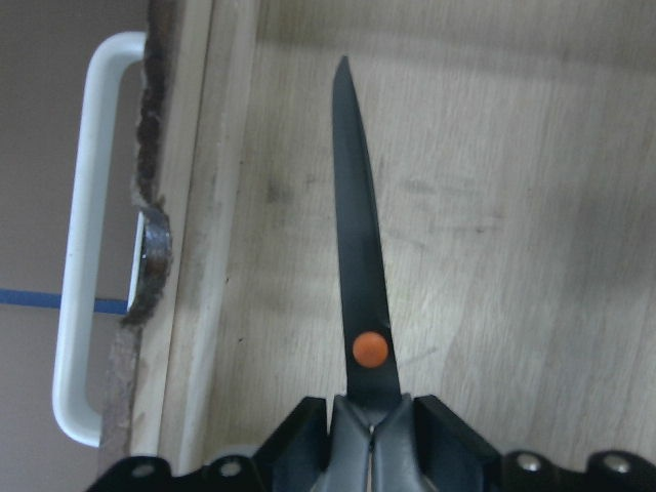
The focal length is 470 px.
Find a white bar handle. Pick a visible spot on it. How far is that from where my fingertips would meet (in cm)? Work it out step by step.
Where the fingertips would meet: pixel (367, 417), depth ≈ 16.0 cm
White bar handle: pixel (119, 50), depth ≈ 18.4 cm
Ahead = object depth - fingertip depth = 18.4 - 16.0 = 2.4 cm
Right of the fingertips ≈ -9.5 cm
Down from the fingertips ≈ -13.4 cm
Total distance = √(ahead² + right² + down²) = √(2.4² + (-9.5)² + (-13.4)²) = 16.6 cm
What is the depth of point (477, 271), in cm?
22.4
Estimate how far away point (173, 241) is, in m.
0.18
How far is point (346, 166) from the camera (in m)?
0.15
